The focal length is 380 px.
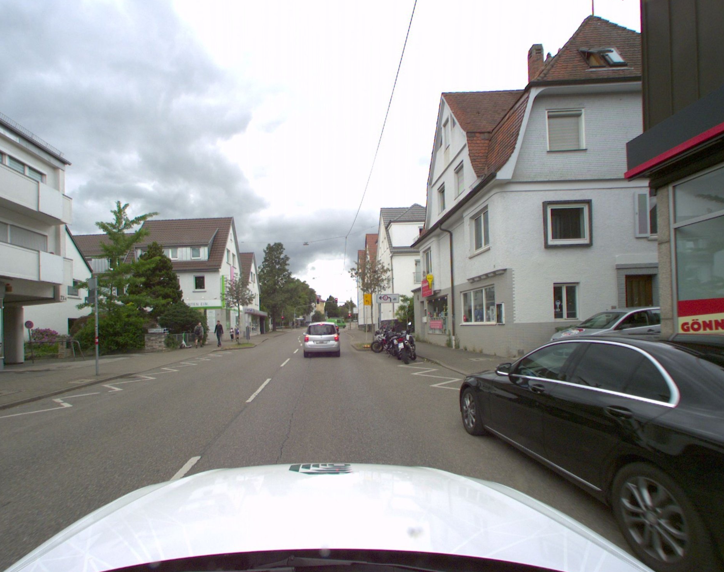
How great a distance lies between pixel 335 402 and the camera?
700 centimetres

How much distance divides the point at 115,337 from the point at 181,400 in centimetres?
1630

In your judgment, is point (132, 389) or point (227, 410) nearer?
point (227, 410)

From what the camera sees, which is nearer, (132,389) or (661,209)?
(661,209)

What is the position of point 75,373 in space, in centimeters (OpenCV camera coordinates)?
(-975, 288, 1143)

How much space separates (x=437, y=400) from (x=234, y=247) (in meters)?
36.6

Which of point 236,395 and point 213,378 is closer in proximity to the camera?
point 236,395

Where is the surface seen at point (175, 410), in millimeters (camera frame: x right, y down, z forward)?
(-3396, 2228, 6265)

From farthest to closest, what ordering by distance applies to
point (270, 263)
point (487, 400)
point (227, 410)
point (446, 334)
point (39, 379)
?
point (270, 263), point (446, 334), point (39, 379), point (227, 410), point (487, 400)

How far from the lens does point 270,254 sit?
7473 cm

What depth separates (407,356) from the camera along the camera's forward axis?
1384cm

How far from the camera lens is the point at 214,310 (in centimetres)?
3322

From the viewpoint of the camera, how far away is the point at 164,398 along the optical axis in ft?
24.4

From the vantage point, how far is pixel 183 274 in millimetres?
33295

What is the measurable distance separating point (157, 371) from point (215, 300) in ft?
71.3

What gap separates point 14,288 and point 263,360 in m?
10.3

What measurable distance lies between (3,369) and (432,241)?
20.1 metres

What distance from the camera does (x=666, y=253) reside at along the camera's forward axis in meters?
7.88

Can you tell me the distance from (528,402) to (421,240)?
63.8 feet

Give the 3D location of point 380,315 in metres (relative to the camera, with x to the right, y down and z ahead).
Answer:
(1.73, 3.28, 41.34)

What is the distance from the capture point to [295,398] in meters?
7.33

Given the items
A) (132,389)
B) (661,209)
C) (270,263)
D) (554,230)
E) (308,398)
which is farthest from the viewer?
(270,263)

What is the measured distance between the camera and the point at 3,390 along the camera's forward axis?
8.10 m
